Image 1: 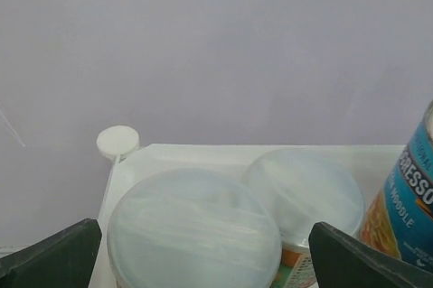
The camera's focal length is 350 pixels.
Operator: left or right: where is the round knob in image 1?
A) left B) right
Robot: A
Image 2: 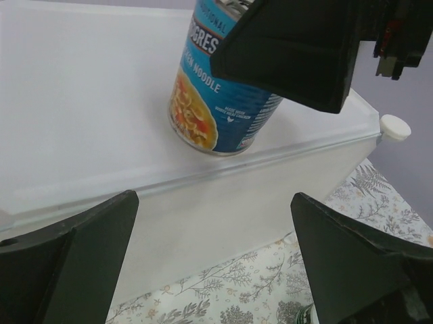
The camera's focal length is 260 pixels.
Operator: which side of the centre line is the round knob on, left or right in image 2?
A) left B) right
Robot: B
